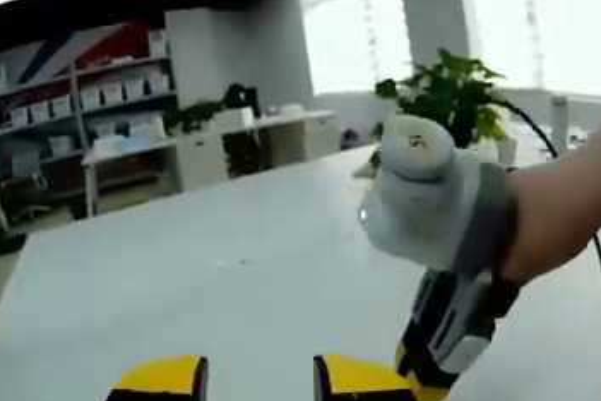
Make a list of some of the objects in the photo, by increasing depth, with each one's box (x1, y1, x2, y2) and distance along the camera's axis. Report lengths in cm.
1. green potted plant: [375, 48, 507, 147]; 89.6 cm
2. white cabinet: [175, 134, 228, 192]; 308.1 cm
3. white storage box: [209, 108, 253, 134]; 323.3 cm
4. white storage box: [48, 135, 74, 156]; 472.3 cm
5. white storage box: [80, 87, 101, 111]; 481.2 cm
6. white storage box: [101, 82, 125, 106]; 491.9 cm
7. white storage box: [123, 77, 146, 101]; 504.4 cm
8. white storage box: [147, 74, 170, 96]; 519.7 cm

